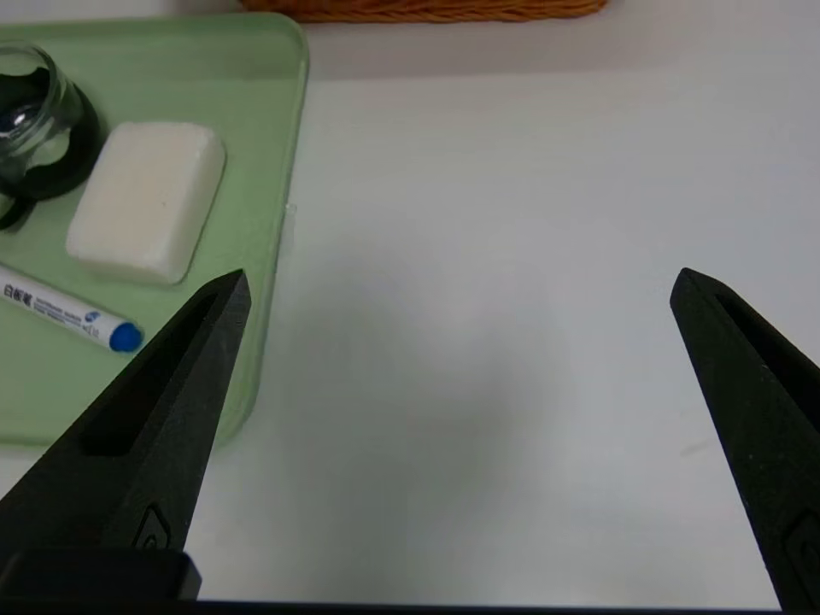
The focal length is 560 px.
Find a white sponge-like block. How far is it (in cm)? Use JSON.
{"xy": [143, 210], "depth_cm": 27.8}
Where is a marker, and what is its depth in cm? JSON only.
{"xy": [112, 331], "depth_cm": 27.0}
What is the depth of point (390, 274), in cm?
28.2
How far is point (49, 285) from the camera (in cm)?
30.3
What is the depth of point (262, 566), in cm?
24.2
